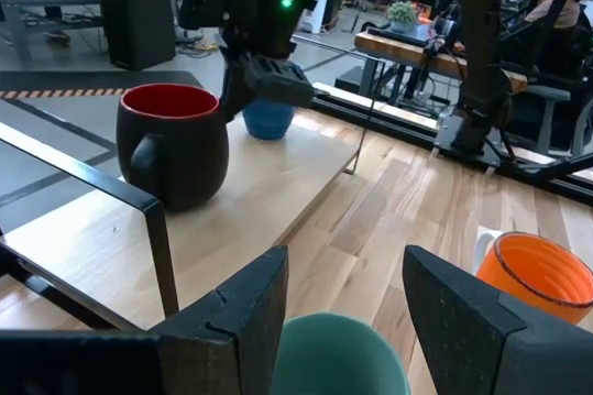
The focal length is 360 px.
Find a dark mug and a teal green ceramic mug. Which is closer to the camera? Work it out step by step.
Dark mug: at (169, 127), depth ≈ 30.2 cm
Teal green ceramic mug: at (336, 358), depth ≈ 23.9 cm
Compare the depths: 23.9 < 30.2
Closer to the camera: teal green ceramic mug
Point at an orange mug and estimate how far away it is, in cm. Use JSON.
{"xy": [527, 266], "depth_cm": 34.0}
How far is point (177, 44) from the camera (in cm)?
384.5
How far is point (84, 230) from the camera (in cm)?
32.2
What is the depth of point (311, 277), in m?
0.386
